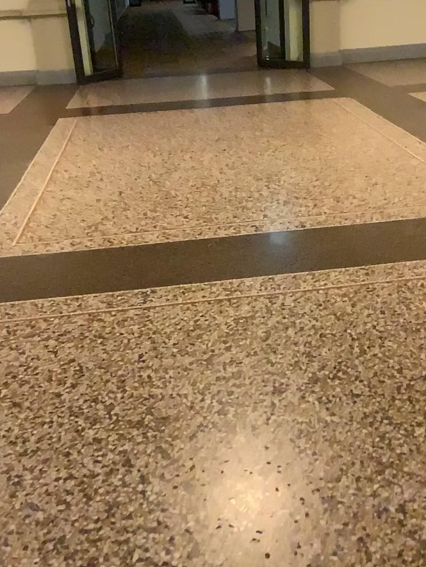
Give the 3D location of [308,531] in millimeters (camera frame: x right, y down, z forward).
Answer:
(214, 556, 1681)

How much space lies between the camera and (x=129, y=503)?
182 centimetres

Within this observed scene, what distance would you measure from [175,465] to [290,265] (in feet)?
4.49

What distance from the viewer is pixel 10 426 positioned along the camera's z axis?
2175mm

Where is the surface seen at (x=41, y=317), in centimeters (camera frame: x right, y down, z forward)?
(-64, 13, 284)

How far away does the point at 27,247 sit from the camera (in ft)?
11.8

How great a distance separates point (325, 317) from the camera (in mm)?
2658

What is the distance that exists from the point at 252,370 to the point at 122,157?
2864 millimetres

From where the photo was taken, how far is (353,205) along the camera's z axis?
150 inches

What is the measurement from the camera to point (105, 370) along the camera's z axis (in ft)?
8.01

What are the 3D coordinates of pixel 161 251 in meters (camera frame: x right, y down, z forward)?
(-0.23, -0.15, 3.37)

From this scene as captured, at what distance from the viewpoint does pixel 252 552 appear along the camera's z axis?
1638 mm

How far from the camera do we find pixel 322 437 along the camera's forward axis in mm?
2004

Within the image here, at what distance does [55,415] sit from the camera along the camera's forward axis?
7.25ft
